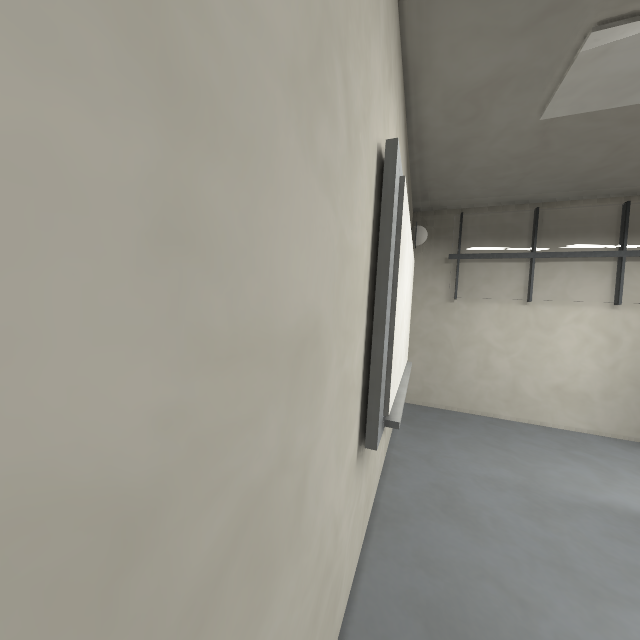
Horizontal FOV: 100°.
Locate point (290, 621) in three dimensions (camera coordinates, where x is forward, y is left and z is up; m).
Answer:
(0.655, 0.073, -0.745)

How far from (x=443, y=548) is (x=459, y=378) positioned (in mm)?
3050

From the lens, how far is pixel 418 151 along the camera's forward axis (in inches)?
115.14

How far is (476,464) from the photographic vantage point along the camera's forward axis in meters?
2.727

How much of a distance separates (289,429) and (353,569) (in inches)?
56.42

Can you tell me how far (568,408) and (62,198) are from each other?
539.3 centimetres

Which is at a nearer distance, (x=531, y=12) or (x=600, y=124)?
(x=531, y=12)

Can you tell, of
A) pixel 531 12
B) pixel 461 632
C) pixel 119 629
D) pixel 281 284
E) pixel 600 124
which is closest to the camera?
pixel 119 629

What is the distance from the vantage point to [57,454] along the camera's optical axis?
20.1cm

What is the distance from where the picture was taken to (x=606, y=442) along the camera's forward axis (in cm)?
347.6

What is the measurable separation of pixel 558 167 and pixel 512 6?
221.9 cm

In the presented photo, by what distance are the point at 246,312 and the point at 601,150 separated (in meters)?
4.167

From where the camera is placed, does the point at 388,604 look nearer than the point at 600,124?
Yes

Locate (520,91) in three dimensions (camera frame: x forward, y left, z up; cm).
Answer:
(209.9, -158.7, 180.9)

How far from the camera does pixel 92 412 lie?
0.726 ft

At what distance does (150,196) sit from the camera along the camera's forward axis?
0.255 m

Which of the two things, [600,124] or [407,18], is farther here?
[600,124]

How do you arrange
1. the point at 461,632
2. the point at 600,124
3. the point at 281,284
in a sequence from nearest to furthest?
the point at 281,284, the point at 461,632, the point at 600,124

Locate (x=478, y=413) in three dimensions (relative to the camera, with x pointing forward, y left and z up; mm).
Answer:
(4212, -2518, -1485)

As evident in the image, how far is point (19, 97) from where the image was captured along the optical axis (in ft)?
0.560

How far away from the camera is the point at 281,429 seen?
542 mm

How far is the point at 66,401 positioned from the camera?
204mm

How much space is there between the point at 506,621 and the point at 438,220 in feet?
14.946
